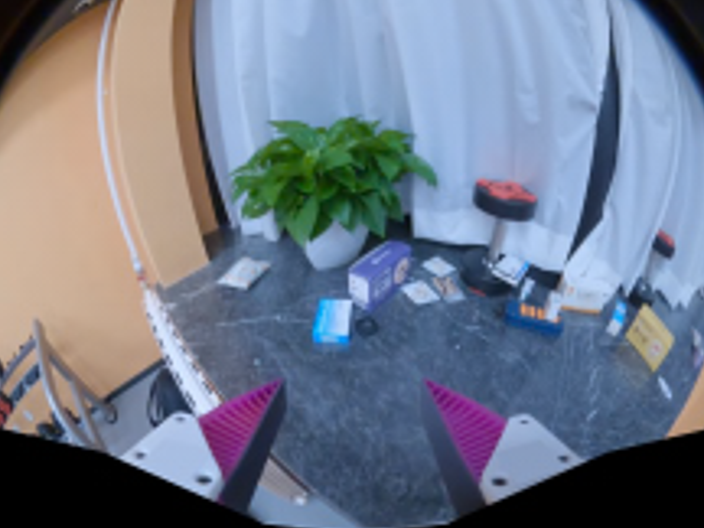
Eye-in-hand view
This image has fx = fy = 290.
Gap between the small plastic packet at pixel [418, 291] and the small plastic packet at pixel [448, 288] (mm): 17
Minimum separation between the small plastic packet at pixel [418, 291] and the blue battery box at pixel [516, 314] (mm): 170
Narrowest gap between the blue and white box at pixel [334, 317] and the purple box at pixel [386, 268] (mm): 14
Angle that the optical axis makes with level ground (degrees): 35
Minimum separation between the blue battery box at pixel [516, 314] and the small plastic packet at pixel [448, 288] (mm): 107
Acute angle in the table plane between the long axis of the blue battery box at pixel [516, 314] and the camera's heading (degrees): 61
